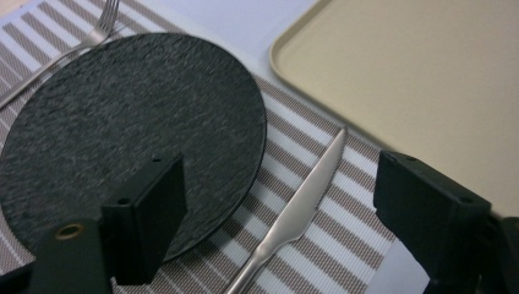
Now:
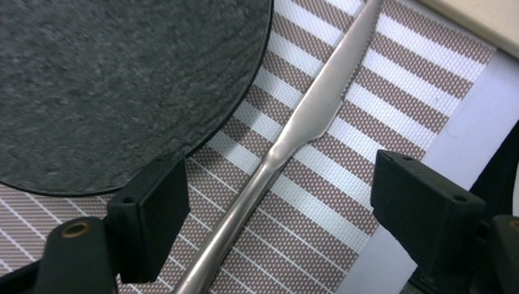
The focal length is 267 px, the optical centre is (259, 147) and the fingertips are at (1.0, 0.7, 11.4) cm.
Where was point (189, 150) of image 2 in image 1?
[193, 243]
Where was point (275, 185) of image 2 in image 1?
[260, 278]
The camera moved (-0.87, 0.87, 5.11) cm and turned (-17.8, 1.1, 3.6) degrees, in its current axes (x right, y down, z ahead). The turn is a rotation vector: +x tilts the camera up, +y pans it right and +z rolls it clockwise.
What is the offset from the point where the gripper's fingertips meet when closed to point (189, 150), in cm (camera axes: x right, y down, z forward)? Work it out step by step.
In image 1: (193, 243)
Lens distortion: small, but the parallax is too slight for a reliable depth
Depth ≈ 14.0 cm
Right of the camera = (x - centre x) · depth / focal length = (189 - 259) · 14.0 / 267 = -3.7 cm
Down from the camera = (y - centre y) · depth / focal length = (150 - 147) · 14.0 / 267 = 0.2 cm
From the fingertips = (right, down, depth) - fingertips = (-3.7, 0.2, 14.0) - (1.0, 0.7, 11.4) = (-4.7, -0.5, 2.6) cm
Between the fingers? no
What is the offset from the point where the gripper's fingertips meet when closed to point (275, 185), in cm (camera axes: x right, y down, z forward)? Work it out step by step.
In image 1: (260, 278)
Lens distortion: small
With the camera's turn undone = (260, 278) rotated by (17.8, -1.1, -3.6) degrees = (260, 186)
Shift in x = 260 - 275 = -15 px
Pixels from centre = 260 - 259 = 1 px
Depth = (focal length · move right - pixels from centre · move ahead) / shift = (267 · (-0.87) - 1 · 5.11) / (-15) = (-232.29 - 5.11) / (-15) = -237.4 / (-15) = 15.8 cm
Right of the camera = (x - centre x) · depth / focal length = (275 - 259) · 15.8 / 267 = 0.9 cm
Down from the camera = (y - centre y) · depth / focal length = (185 - 147) · 15.8 / 267 = 2.2 cm
From the fingertips = (right, down, depth) - fingertips = (0.9, 2.2, 15.8) - (1.0, 0.7, 11.4) = (-0.1, 1.5, 4.4) cm
Between the fingers? no
